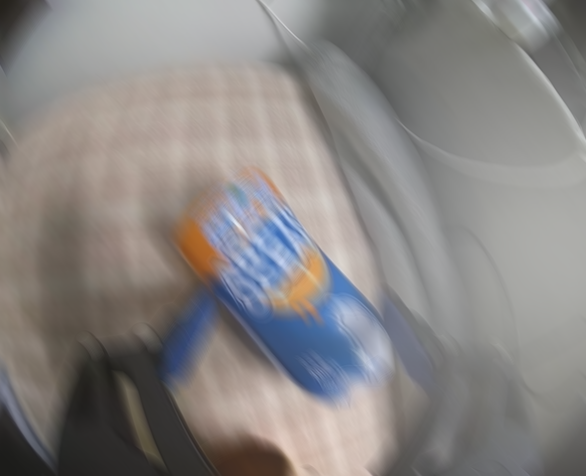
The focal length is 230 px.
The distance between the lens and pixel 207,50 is 20.3 cm.
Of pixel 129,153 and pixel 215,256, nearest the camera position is pixel 215,256.
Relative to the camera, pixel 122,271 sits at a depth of 11.9 cm.
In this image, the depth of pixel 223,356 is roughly 12.8 cm.
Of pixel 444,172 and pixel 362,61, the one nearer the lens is pixel 444,172.
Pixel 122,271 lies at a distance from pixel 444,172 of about 25.4 cm.
